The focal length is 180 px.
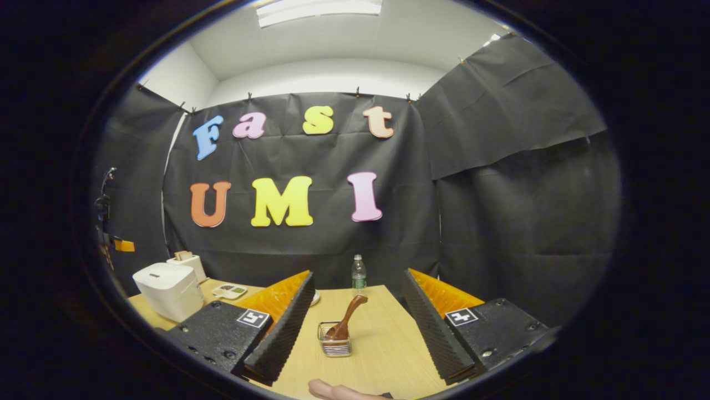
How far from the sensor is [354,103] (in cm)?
103.7

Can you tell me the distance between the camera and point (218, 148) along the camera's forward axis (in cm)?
82.7

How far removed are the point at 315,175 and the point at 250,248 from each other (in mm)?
580

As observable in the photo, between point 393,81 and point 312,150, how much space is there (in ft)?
3.332

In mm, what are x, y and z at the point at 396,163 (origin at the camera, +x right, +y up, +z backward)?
(241, 273, -1005)

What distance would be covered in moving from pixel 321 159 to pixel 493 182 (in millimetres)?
888

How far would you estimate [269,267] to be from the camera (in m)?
0.826

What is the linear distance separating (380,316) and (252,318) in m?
0.594

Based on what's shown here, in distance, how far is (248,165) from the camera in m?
0.874

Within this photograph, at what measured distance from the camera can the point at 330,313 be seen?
0.540 meters

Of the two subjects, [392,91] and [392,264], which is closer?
[392,264]

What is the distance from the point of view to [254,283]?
793mm

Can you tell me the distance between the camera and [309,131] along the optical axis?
956 mm

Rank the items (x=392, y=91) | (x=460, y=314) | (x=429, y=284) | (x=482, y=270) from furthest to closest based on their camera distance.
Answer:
(x=392, y=91)
(x=482, y=270)
(x=429, y=284)
(x=460, y=314)

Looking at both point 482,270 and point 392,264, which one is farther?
point 392,264

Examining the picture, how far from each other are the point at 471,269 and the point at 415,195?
0.569m

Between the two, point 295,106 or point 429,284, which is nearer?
point 429,284

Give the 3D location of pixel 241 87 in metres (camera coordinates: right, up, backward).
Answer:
(-0.909, 1.048, -0.889)

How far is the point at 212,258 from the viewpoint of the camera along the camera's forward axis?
737 mm

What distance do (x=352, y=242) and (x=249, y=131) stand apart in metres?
0.976

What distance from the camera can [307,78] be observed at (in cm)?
99.8

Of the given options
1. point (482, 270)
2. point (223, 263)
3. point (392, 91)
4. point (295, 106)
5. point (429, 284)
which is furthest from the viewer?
point (392, 91)

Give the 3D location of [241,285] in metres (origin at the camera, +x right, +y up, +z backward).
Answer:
(-0.595, -0.481, -0.700)
